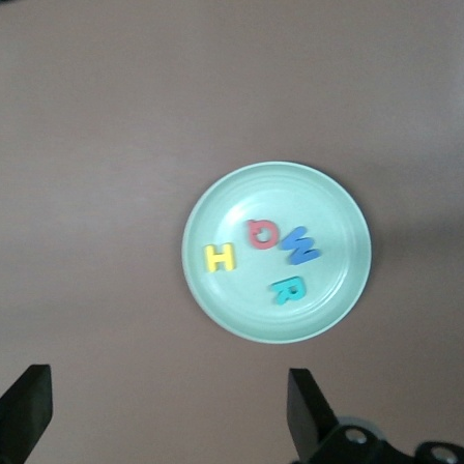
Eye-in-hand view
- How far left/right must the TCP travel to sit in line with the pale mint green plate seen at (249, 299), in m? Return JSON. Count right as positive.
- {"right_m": 0.071}
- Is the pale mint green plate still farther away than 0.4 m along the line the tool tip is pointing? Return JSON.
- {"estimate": false}
